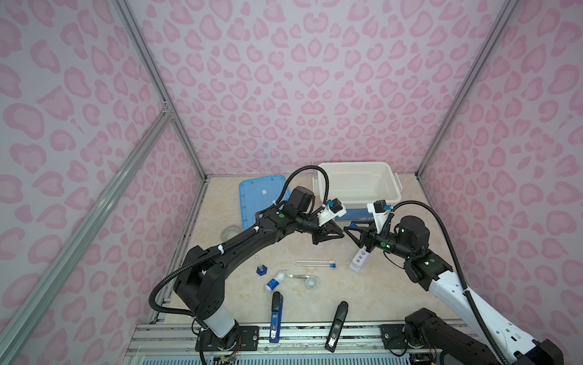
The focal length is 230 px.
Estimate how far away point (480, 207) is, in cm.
87.2
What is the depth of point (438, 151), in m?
1.110
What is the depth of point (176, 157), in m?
1.027
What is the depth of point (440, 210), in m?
1.111
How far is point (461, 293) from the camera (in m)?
0.492
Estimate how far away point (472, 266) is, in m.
0.908
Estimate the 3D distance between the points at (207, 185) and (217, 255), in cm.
82.7
